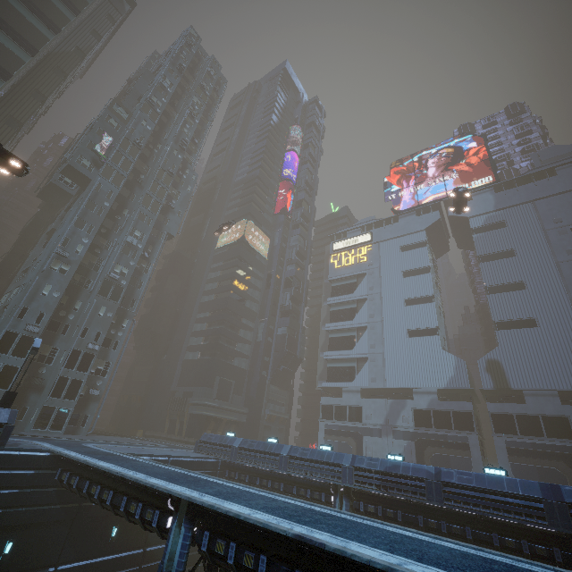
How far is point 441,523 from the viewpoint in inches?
709

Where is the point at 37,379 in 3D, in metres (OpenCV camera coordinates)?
(-26.07, 9.82, 30.06)

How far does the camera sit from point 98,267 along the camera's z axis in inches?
1474

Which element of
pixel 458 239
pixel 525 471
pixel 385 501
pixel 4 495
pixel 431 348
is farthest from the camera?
pixel 458 239

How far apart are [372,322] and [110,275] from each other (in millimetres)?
43490

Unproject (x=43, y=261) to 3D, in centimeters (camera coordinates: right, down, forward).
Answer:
(-2694, -273, 3175)

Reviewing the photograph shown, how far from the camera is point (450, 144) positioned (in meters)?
62.8

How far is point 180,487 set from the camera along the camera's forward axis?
41.1ft

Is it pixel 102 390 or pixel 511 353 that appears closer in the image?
pixel 102 390

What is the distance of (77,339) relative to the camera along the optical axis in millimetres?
32312

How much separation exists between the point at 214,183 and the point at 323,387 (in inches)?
2233

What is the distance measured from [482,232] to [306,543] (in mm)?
56697

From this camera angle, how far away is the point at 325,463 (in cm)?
2320

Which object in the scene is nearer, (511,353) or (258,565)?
(258,565)

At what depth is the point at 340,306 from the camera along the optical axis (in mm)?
60844

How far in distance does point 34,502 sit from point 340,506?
2060cm

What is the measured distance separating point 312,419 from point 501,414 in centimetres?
4083

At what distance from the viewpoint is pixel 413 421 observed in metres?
43.2

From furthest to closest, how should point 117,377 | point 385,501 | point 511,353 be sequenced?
point 117,377, point 511,353, point 385,501

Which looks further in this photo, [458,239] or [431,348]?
[458,239]

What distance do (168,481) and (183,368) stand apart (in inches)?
1664

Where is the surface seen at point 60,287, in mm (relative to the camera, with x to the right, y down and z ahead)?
(-25398, 151, 32188)

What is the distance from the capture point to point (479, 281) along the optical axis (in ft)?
240
